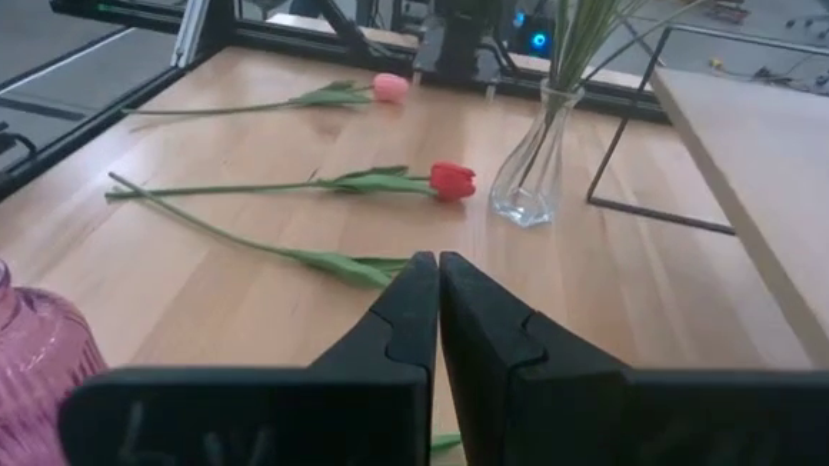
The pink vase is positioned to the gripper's left.
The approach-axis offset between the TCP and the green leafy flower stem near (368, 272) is 8.4 in.
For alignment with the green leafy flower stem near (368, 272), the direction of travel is left.
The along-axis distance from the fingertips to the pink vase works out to 1.7 in.
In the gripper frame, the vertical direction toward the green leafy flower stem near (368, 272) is down.
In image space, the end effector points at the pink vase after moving down.
